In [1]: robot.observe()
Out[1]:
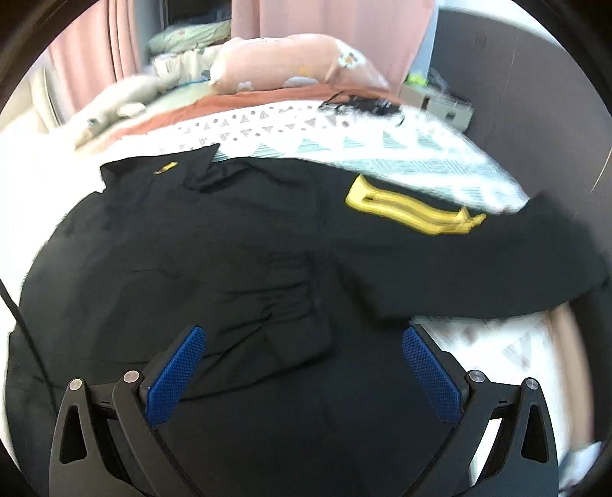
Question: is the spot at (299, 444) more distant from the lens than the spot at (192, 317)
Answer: nope

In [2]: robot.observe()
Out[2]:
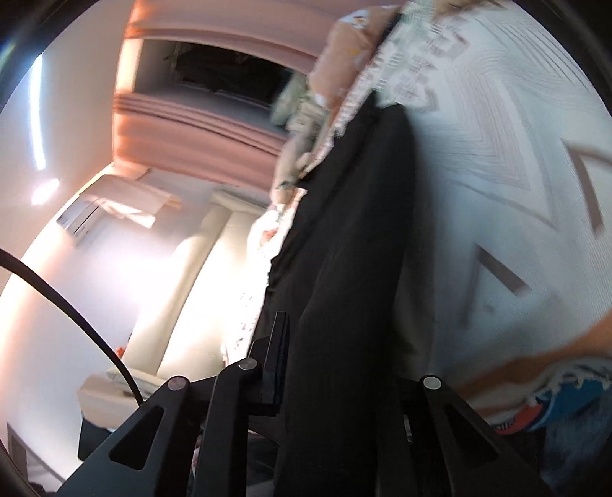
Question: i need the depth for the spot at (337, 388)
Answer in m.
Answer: 0.072

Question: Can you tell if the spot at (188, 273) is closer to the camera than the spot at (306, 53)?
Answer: nope

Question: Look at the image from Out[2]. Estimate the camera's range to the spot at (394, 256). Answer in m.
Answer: 0.119

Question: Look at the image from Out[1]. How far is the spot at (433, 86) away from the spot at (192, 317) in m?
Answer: 1.993

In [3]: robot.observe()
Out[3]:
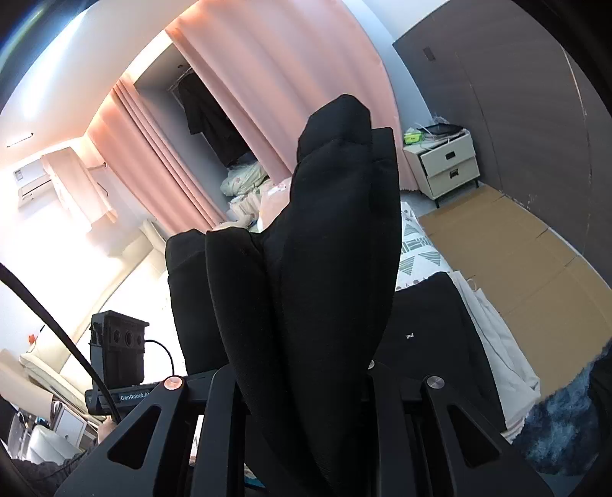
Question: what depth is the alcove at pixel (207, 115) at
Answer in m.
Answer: 1.808

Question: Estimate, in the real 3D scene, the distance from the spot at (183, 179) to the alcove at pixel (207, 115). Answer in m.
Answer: 0.661

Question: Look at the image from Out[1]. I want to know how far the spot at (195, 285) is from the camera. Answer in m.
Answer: 0.238

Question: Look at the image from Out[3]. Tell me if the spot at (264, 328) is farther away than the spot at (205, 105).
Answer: nope

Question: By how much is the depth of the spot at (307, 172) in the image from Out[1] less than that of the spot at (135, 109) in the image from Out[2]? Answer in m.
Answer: 1.017

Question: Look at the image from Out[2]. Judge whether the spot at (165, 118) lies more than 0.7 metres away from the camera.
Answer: yep

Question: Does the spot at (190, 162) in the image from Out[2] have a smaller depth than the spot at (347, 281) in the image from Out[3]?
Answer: nope

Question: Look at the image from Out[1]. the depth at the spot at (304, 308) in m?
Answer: 0.229

